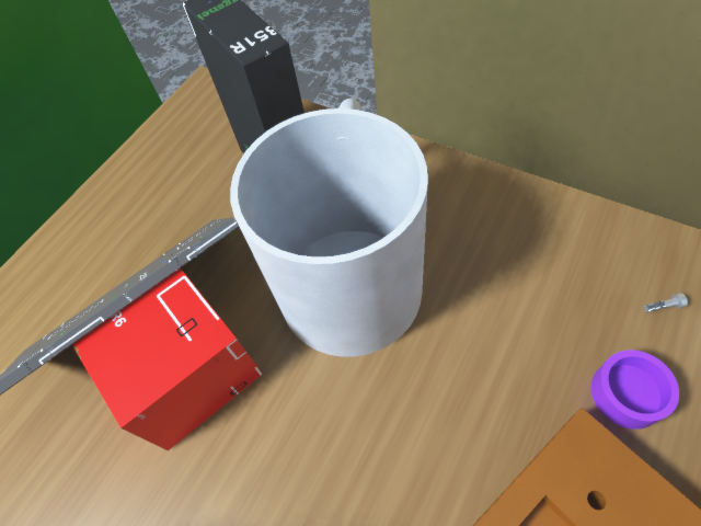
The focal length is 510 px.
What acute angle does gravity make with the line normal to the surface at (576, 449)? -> Roughly 0 degrees.
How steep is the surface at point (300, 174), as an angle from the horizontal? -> Roughly 90 degrees.
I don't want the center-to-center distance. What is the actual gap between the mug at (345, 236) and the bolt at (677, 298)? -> Roughly 11.4cm.
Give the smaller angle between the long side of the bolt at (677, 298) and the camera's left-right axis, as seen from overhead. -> Roughly 13 degrees.
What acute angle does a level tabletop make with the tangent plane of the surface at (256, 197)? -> Roughly 90 degrees.
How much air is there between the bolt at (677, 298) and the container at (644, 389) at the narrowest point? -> Roughly 2.9cm.
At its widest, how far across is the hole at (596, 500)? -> Roughly 0.7cm.
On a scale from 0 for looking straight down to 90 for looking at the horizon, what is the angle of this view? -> Roughly 31 degrees.
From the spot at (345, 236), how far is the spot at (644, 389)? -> Roughly 17.3cm.
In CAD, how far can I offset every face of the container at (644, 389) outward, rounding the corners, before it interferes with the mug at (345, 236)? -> Roughly 9.2cm.
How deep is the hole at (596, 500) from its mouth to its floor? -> Roughly 1.3cm.
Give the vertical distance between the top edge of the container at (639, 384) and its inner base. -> Roughly 1.1cm.
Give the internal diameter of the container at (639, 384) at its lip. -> Roughly 2.7cm.
